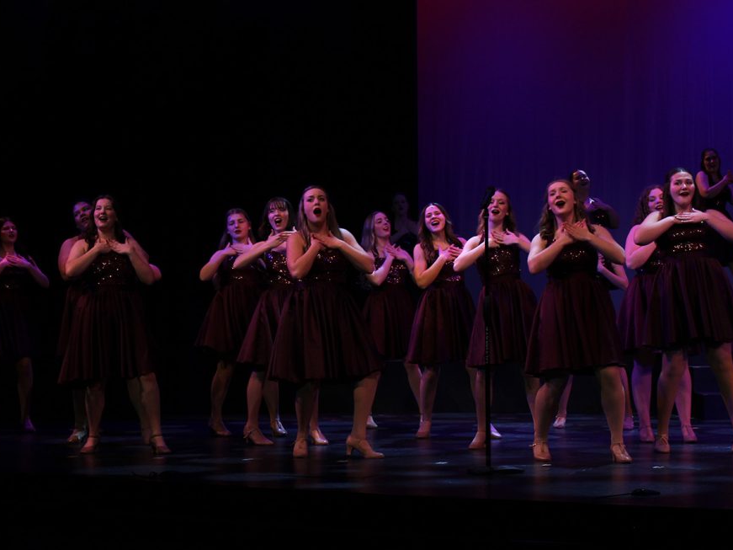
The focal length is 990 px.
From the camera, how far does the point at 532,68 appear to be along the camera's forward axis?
10.4 meters

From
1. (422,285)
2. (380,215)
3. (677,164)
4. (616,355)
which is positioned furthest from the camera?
(677,164)

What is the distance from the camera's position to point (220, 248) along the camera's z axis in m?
7.19

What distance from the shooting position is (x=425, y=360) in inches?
261

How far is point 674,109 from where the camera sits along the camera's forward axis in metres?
9.93

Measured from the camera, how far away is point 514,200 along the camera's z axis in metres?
10.5

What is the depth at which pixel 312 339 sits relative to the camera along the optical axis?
5.23 m

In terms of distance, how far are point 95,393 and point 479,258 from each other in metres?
2.44

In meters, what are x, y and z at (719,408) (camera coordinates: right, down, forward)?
(2.93, 1.11, 8.30)

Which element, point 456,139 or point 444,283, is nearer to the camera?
point 444,283

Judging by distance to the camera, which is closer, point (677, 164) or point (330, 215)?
point (330, 215)

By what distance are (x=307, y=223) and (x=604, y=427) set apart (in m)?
3.21

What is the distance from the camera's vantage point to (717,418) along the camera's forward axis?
827 centimetres

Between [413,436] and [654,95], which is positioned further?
[654,95]

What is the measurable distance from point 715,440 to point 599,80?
199 inches

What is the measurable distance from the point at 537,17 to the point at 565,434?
204 inches

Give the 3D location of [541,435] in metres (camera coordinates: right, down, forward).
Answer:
(0.92, 0.84, 5.23)

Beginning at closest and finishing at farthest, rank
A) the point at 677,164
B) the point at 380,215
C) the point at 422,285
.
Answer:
the point at 422,285, the point at 380,215, the point at 677,164

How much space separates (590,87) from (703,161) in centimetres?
214

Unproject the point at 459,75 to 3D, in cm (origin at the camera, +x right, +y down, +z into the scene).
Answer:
(100, -213, 1062)

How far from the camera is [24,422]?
7769 millimetres

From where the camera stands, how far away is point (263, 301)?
649cm

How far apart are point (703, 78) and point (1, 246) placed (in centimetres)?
673
